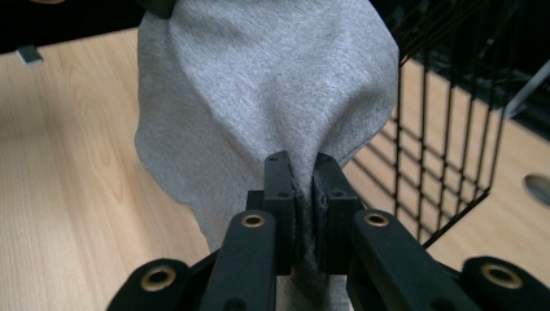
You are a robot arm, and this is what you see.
Question: Camera distance of the cloth at pixel (260, 91)? Give it in centimetres. Number only.
Answer: 13.7

Question: Camera distance of the spot at (197, 14)? Give it in centimetres. Number only.
Answer: 16.8

Question: Camera distance of the spot at (38, 297)? Give it in centimetres. Number only.
Answer: 21.1

Question: Camera distance of the spot at (528, 180)? Give it in centimetres. Number only.
Answer: 32.5

Question: Camera distance of the spot at (356, 271)? Give it in centimetres. Number only.
Answer: 7.3

Question: Camera distance of the spot at (153, 237)? Give it in centimetres. Number only.
Answer: 24.6

Question: distance camera the spot at (73, 191)
Give it in centimetres. Number only.
Answer: 26.9

